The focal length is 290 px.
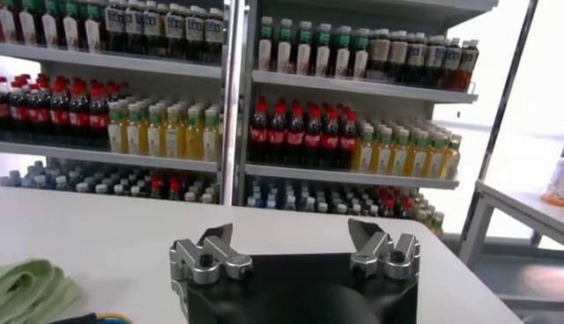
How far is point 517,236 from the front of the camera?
2.028 meters

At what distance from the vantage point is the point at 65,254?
0.420 m

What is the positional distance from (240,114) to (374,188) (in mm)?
760

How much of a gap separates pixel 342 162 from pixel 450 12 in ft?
2.461

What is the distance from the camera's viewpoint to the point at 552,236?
0.772 meters

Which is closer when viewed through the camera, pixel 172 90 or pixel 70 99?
pixel 70 99

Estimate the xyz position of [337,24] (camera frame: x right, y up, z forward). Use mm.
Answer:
(247, 649, 1340)

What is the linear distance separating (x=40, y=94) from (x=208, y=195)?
72.1cm

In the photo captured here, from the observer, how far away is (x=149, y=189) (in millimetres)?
1225

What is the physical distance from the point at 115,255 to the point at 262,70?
2.768 feet

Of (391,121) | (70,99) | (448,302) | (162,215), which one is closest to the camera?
(448,302)

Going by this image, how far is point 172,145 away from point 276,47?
55.5cm

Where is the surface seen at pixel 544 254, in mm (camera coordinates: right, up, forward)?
(1857, -657, 2052)

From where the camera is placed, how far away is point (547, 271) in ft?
6.232

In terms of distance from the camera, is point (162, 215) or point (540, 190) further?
point (540, 190)

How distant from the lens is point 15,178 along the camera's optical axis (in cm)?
116.7

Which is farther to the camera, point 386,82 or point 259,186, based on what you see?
point 259,186

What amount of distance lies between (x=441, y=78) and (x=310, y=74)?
0.524 meters

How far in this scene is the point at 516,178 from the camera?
6.245 ft

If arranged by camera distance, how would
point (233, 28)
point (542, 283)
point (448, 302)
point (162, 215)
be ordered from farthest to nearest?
point (542, 283)
point (233, 28)
point (162, 215)
point (448, 302)

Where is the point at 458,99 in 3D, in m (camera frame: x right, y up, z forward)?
(0.684, 0.253, 1.128)

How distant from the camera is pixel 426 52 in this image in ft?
3.647

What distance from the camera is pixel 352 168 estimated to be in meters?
1.201
